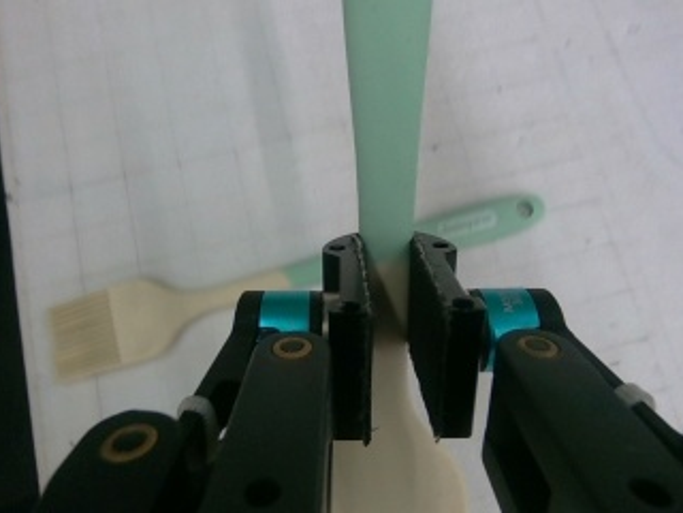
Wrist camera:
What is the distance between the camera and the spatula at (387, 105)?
About 3.2 inches from the camera.

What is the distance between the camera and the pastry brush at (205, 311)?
About 7.2 inches from the camera.

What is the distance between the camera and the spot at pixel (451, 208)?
About 7.6 inches from the camera.

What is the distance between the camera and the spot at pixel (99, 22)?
About 8.3 inches from the camera.

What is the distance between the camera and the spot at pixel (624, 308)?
About 7.3 inches from the camera.

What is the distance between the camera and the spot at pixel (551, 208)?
About 7.6 inches from the camera.

